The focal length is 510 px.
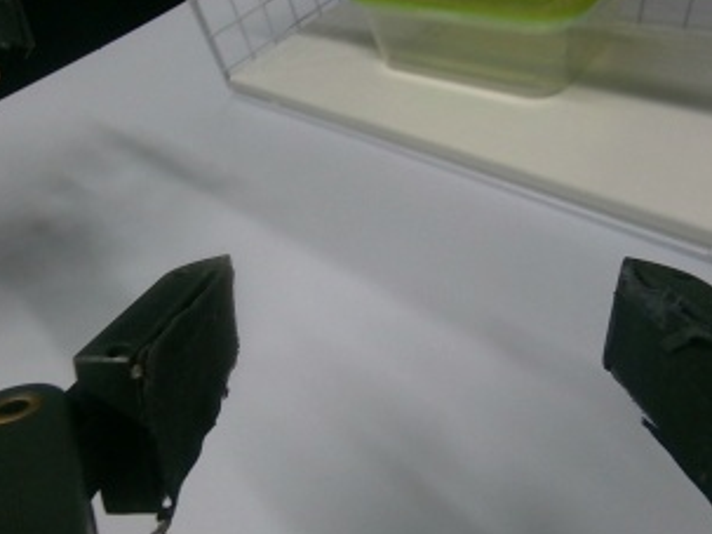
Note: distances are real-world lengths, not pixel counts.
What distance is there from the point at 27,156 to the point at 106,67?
5.35 inches

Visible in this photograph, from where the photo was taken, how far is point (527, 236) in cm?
23.5

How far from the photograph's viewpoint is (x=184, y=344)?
0.07 meters

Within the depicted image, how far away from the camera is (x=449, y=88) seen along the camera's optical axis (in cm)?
30.5

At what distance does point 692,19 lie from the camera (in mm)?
296

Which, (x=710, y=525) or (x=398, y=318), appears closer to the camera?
(x=710, y=525)

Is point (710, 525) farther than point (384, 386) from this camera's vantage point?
No

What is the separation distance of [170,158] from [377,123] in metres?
0.15

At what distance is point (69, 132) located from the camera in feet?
1.36

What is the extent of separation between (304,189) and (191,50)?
0.856ft

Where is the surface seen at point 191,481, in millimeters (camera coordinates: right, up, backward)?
(-62, -81, -194)

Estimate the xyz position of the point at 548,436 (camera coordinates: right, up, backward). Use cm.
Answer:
(6.6, -5.8, -17.4)

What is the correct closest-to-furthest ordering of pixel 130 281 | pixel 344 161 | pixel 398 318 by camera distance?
1. pixel 398 318
2. pixel 130 281
3. pixel 344 161

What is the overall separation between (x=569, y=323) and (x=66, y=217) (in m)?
0.31

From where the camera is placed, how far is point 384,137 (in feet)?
0.98

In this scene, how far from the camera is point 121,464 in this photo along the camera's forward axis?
6.4 cm

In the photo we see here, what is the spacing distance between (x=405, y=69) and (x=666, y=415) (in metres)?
0.29

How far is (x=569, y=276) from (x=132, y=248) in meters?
0.23

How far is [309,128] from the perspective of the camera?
0.34 m

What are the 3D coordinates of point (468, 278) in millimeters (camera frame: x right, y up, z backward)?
(50, -5, -227)

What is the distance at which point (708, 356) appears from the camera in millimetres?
68

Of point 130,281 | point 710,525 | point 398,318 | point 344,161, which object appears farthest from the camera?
point 344,161

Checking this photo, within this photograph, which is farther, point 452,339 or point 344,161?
point 344,161
